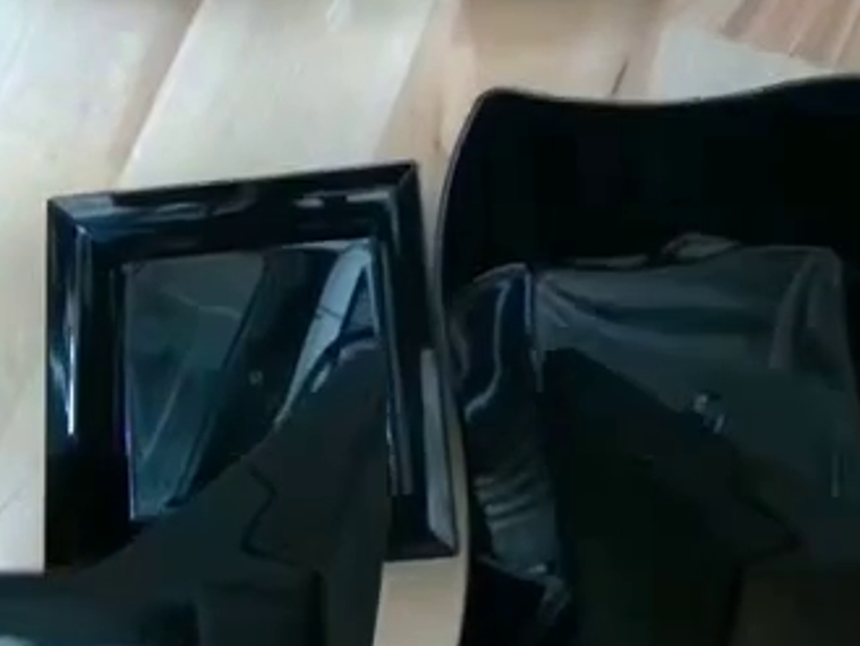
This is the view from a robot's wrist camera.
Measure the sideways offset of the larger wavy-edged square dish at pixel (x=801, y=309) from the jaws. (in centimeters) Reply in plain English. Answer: It's 5.5 cm right.
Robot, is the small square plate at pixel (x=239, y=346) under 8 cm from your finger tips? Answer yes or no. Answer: yes
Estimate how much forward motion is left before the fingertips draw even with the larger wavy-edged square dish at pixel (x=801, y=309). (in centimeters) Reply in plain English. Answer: The larger wavy-edged square dish at pixel (x=801, y=309) is 3.1 cm ahead.
